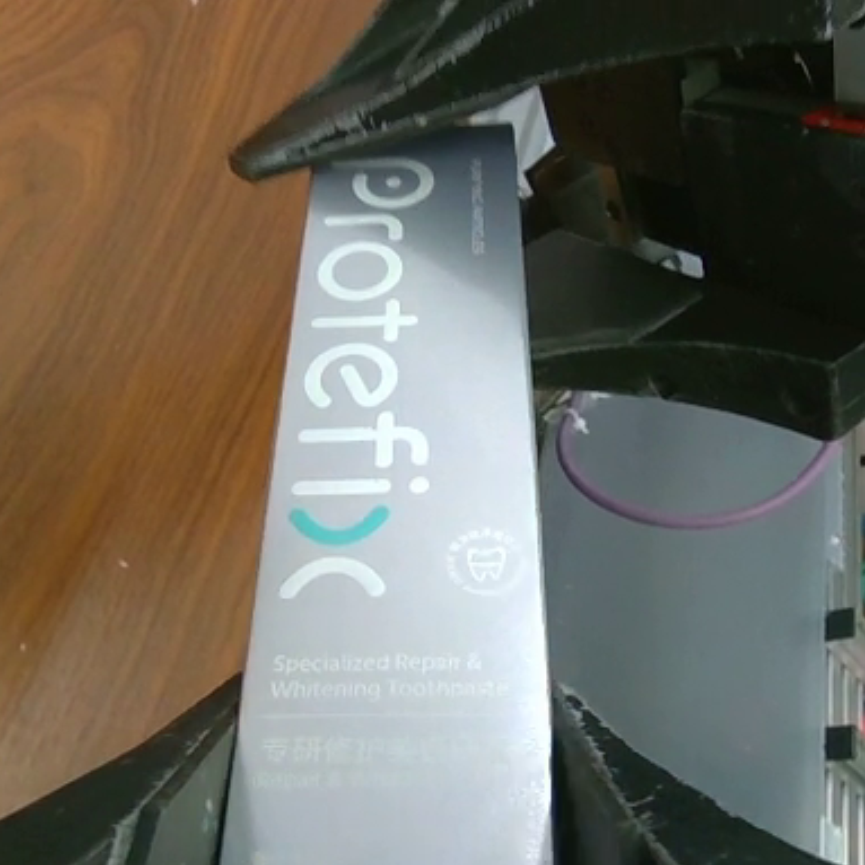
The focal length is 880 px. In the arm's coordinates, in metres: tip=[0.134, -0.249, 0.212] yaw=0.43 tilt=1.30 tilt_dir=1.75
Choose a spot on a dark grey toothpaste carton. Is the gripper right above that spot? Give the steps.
Dark grey toothpaste carton: pixel (391, 558)
Spot straight below the gripper: (401, 687)
Error right in the image ~ -0.016 m
Error up in the image ~ 0.015 m
Image right, in the arm's axes = (cos(yaw), sin(yaw)) = (cos(0.43), sin(0.43)) = (0.909, 0.417)
Image up, in the arm's axes = (-sin(yaw), cos(yaw)) = (-0.417, 0.909)
Move = error right * image right + error up * image up = -0.016 * (0.909, 0.417) + 0.015 * (-0.417, 0.909) = (-0.021, 0.007) m
Target = tip + move = (0.134, -0.249) + (-0.021, 0.007) = (0.113, -0.242) m
Length of the move = sqrt((-0.021)**2 + 0.007**2) = 0.022 m
Lined up (within 0.02 m)? 0.022 >= 0.02, so no
